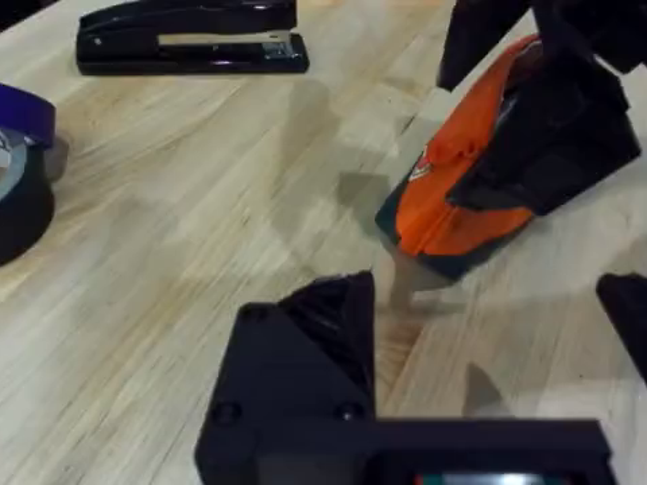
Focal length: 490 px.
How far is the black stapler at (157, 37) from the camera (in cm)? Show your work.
Real size ≈ 17.8 cm
Edges: (77, 37), (301, 37)
Size in the image = 301 - 77 = 224 px
Distance from the camera = focal length · real size / size in the image = 490 · 17.8 / 224 = 38.9 cm
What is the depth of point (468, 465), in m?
0.087
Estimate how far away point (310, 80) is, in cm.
44.0
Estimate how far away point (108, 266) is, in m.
0.313
